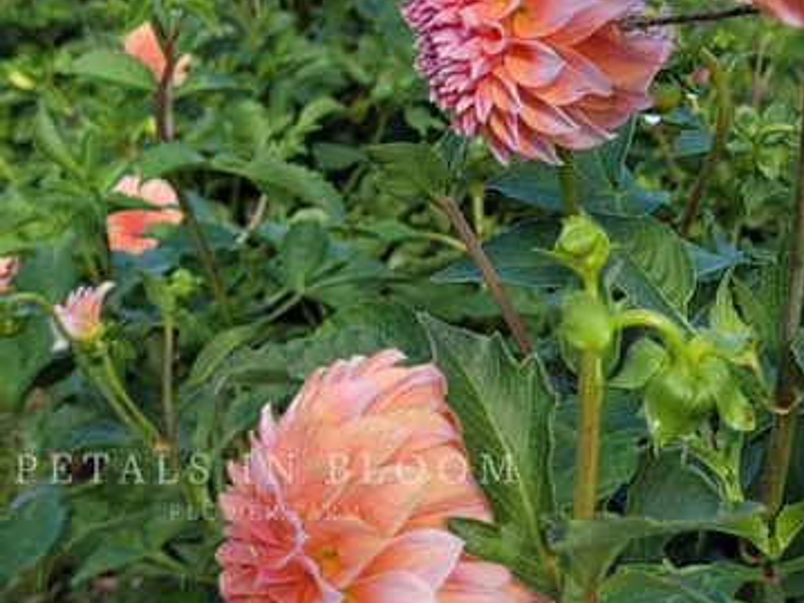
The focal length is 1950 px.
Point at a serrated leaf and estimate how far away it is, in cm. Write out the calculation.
Location: (502, 431)
Opposite edges: (466, 330), (552, 579)
Span in pixels = sqrt((552 - 466)**2 + (579 - 330)**2) = 263 px
Physical span ~ 11.5 cm
Depth = focal length * physical span / span in pixels = 1950 * 11.5 / 263 = 85.3 cm
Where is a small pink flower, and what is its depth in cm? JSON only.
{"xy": [531, 10], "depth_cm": 85.4}
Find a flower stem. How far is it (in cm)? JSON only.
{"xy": [798, 265], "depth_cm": 84.2}
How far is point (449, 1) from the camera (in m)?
0.861
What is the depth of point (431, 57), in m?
0.873
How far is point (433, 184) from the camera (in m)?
0.986
